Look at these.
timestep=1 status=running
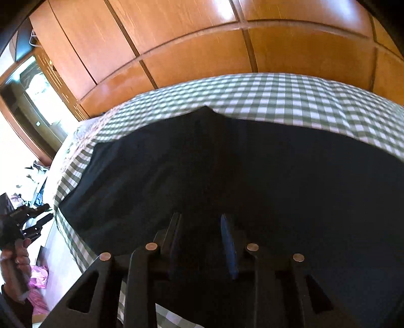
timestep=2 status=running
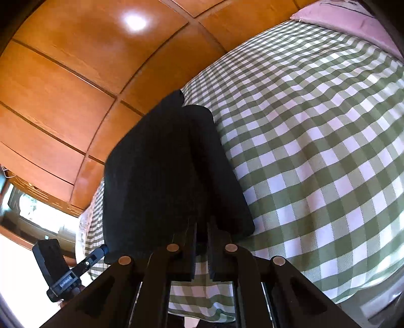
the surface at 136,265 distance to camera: 65 millimetres
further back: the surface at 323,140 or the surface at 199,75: the surface at 199,75
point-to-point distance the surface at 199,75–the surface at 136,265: 461 millimetres
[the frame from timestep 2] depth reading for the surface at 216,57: 403 millimetres
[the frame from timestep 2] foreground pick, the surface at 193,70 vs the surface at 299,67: the surface at 299,67
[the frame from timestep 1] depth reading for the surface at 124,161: 250 millimetres
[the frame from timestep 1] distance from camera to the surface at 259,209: 135 millimetres
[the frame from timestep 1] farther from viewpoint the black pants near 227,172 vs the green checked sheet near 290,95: the green checked sheet
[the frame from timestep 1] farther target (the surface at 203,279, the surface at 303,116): the surface at 303,116
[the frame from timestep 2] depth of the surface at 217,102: 251 millimetres
